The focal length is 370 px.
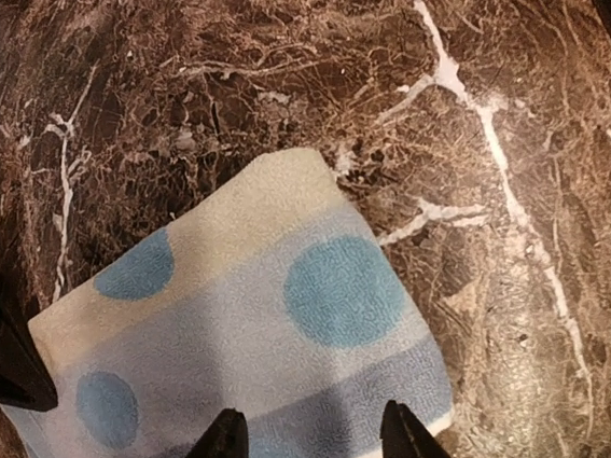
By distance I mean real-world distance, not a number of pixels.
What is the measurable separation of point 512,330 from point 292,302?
9.7cm

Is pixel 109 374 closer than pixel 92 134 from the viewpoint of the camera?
Yes

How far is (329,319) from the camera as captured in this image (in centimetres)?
14.4

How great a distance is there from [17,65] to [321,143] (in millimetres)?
260

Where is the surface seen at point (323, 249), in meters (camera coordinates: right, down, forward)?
(0.007, 0.008, 0.149)

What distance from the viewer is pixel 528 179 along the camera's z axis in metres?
0.15

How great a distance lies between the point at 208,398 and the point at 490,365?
0.12 metres

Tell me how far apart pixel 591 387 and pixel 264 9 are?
258 millimetres

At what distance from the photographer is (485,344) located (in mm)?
143

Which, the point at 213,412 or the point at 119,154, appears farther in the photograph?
the point at 119,154

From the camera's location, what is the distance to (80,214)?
18.3 cm

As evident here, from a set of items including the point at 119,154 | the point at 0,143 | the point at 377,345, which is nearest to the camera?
the point at 377,345

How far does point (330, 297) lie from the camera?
145mm

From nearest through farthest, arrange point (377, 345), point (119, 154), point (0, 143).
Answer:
point (377, 345) → point (119, 154) → point (0, 143)

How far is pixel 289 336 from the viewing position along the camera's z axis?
0.476 feet

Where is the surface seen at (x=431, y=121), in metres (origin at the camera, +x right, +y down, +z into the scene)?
(0.057, -0.049, 0.156)

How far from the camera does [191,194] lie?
17.2cm

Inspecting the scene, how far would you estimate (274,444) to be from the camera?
141 millimetres

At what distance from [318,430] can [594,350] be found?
13.5cm

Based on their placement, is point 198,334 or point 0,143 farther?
point 0,143

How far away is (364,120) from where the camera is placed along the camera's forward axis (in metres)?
0.16

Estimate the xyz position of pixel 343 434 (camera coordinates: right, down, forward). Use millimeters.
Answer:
(16, 86, 139)

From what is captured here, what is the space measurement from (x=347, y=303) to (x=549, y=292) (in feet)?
0.30
